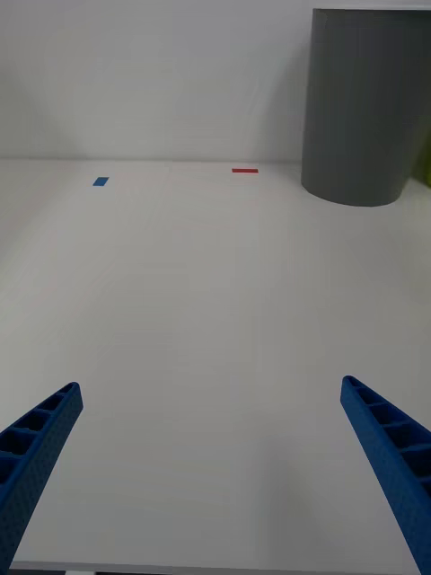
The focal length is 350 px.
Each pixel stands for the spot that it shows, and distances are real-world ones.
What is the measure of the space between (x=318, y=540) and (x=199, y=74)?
0.61 metres

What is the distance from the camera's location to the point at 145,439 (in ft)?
0.76

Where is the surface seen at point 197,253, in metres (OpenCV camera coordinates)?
(-0.020, -0.041, 0.411)

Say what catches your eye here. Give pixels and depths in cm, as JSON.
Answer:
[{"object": "gray bin", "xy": [369, 103], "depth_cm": 42.2}]

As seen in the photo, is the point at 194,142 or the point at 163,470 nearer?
the point at 163,470

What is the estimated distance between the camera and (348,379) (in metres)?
0.15

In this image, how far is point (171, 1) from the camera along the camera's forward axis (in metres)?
0.51

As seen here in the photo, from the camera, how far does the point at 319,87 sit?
451 mm

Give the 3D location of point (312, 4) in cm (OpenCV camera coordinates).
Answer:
(14.3, -41.6, 51.1)

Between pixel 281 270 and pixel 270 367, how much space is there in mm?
135

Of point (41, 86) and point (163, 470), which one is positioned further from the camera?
point (41, 86)

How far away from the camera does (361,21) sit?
0.38 meters

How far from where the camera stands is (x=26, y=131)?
0.62 metres

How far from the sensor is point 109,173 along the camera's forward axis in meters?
0.60

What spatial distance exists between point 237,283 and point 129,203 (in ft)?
0.78

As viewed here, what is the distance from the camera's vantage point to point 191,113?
0.60 metres

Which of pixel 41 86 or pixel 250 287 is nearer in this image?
pixel 250 287

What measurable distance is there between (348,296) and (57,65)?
57.7cm
